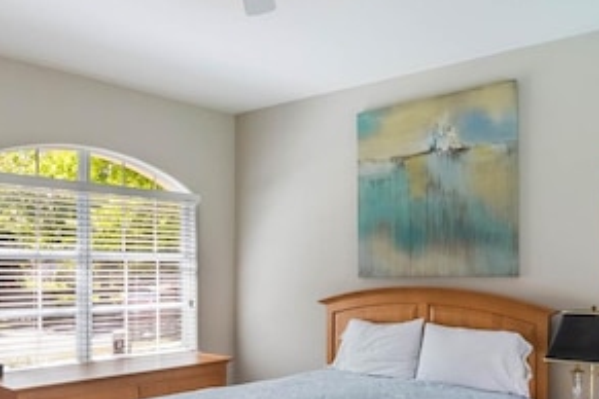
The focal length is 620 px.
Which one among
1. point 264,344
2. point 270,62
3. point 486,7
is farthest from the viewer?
point 264,344

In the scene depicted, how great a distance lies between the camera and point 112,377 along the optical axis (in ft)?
12.3

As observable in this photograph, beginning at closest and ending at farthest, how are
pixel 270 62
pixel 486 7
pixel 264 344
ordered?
pixel 486 7 → pixel 270 62 → pixel 264 344

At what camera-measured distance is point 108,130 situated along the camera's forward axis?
4586mm

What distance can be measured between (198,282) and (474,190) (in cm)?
236

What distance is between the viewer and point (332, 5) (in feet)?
10.6

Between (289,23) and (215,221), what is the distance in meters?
2.19

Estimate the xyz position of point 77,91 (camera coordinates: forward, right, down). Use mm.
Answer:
(4445, -1509, -710)

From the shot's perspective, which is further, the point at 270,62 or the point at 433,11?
the point at 270,62

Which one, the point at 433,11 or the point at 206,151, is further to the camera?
the point at 206,151

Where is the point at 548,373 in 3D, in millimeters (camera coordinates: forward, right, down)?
(3397, 1431, 1000)

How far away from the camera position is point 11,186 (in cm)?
408

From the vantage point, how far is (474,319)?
147 inches

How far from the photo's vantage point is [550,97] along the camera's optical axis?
12.0 ft

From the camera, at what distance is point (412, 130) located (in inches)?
167

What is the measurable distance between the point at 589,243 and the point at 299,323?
2.27 metres

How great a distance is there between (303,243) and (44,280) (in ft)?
6.14

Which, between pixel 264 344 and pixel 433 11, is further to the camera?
pixel 264 344

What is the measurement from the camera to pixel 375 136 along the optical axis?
4.44 meters

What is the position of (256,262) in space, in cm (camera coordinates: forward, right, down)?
(517, -36, 54)

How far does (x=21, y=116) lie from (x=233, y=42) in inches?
59.1

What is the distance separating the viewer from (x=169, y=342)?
490 cm

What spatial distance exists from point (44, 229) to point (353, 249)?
213 cm
